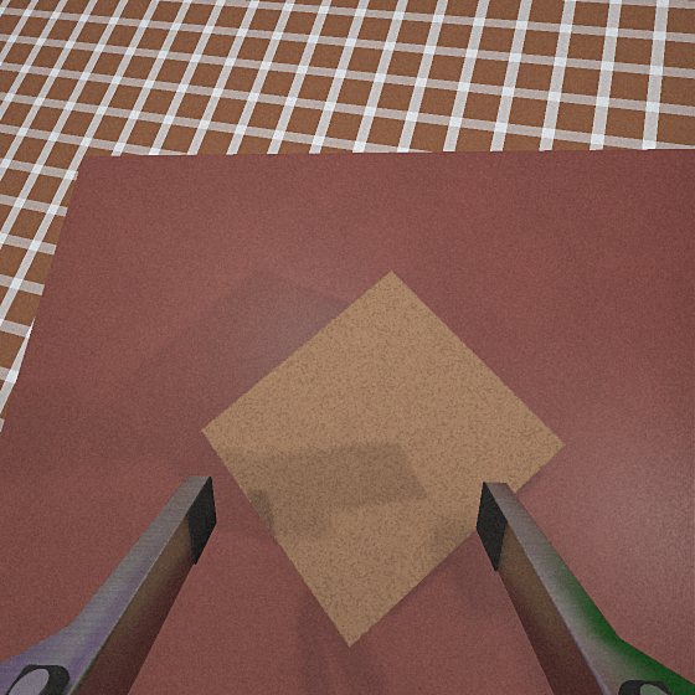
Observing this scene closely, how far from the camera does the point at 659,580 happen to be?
0.165 metres

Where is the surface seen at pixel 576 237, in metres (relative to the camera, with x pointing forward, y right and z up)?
(0.209, 0.142, 0.068)

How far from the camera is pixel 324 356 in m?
0.139

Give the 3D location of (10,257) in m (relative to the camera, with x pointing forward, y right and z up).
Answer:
(0.250, -0.250, 0.067)

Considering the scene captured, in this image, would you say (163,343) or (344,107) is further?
(344,107)

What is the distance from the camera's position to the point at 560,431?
0.606ft

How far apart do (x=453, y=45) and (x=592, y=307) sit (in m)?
0.220

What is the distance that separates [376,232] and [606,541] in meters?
0.214

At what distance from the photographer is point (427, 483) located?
0.124 metres

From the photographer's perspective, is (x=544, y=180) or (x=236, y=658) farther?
(x=544, y=180)

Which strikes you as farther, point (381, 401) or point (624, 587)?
point (624, 587)

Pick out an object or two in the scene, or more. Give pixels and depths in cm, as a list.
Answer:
- box (376, 451): 12.9 cm

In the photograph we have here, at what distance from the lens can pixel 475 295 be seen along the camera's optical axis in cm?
20.7

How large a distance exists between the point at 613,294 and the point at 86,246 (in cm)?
35.3

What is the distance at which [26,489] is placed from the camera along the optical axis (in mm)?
208

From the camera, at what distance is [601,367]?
0.624ft

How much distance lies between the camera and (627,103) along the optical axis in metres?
0.227

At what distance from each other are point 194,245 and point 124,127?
0.422 ft
